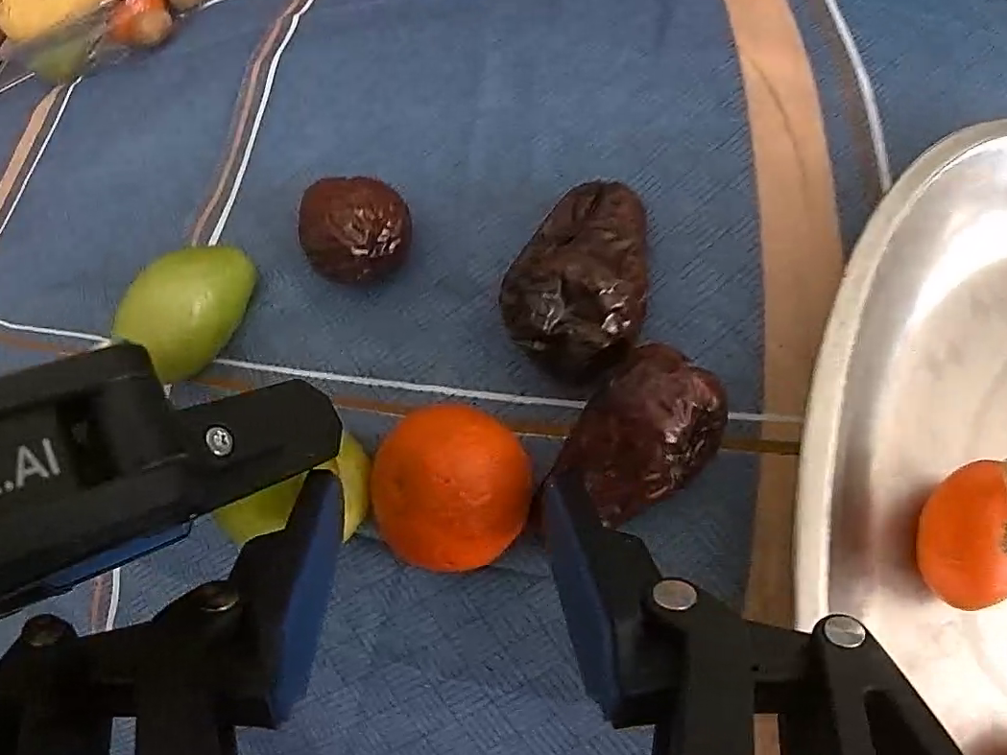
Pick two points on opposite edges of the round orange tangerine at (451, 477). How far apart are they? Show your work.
Physical size ≈ 3.8 cm
Edge pixels: (451, 403), (451, 573)
Size in pixels = 573 − 403 = 170 px
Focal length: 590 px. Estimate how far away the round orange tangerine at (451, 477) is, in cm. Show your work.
Depth = focal length × physical size ÷ size in pixels = 590 × 3.8 ÷ 170 = 13.2 cm
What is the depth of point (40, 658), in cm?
5.8
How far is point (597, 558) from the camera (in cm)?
8.6
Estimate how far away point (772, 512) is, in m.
0.123
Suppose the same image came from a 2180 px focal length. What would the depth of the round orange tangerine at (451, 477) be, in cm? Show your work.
Depth = focal length × physical size ÷ size in pixels = 2180 × 3.8 ÷ 170 = 48.7 cm
